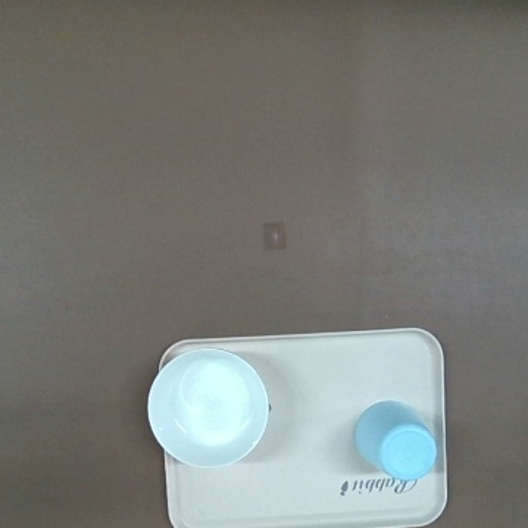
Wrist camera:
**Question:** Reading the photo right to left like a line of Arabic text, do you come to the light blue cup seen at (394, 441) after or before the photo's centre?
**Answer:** Before.

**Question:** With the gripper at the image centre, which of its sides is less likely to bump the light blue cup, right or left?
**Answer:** Left.

